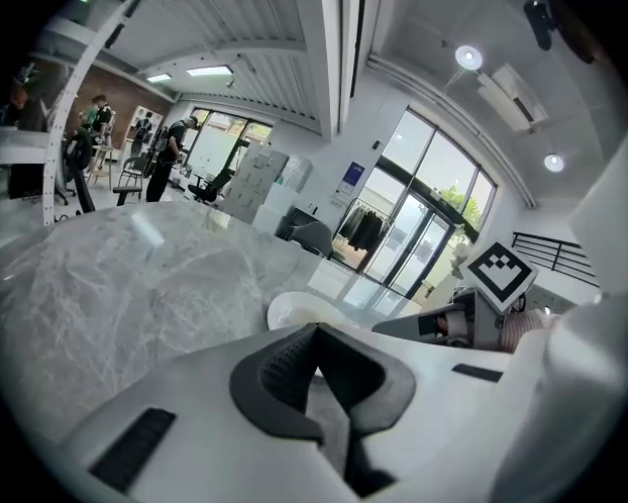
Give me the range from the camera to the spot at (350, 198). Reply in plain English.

The photo places the spot at (350, 198) at a depth of 3.08 m.

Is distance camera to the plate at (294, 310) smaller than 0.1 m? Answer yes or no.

no

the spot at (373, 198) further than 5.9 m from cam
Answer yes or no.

no

